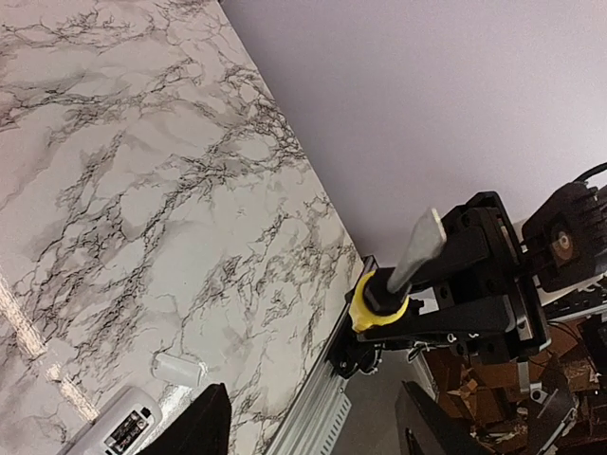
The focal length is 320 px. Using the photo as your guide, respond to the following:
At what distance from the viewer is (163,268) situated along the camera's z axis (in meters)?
0.332

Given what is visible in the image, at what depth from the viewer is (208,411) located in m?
0.083

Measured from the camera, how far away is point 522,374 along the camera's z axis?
2.195 ft

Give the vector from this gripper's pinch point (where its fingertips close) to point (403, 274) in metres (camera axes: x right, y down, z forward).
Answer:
(0.042, -0.035, 0.048)

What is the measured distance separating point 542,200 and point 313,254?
0.477 meters

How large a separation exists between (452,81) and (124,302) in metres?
0.618

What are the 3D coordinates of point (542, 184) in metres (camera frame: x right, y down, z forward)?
(0.464, -0.099, 0.516)

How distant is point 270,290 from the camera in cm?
46.2

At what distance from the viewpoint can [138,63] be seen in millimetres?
363

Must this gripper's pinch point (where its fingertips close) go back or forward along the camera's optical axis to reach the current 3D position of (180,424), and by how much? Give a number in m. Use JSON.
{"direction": "back", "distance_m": 0.026}

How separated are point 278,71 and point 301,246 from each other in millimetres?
390

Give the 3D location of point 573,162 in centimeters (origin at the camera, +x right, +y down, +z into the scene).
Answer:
(51.3, -13.9, 46.7)

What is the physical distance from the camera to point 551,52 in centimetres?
39.9

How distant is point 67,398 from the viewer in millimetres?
204

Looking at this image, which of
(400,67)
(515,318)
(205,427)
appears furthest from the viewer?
(400,67)

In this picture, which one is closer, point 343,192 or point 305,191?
point 305,191

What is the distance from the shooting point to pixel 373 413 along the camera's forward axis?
0.576m

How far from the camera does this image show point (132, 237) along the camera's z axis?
0.311 m

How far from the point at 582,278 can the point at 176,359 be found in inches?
13.77

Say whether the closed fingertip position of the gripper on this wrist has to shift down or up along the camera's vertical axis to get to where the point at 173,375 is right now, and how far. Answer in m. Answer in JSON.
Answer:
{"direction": "down", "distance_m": 0.097}

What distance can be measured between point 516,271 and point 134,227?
348mm

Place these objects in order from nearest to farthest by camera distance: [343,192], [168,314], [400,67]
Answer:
[168,314] → [400,67] → [343,192]

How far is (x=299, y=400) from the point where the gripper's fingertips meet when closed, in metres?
0.394

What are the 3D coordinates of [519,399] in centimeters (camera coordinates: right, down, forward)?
(187.2, 147.7, 217.5)

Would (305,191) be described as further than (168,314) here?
Yes

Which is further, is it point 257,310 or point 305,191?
point 305,191
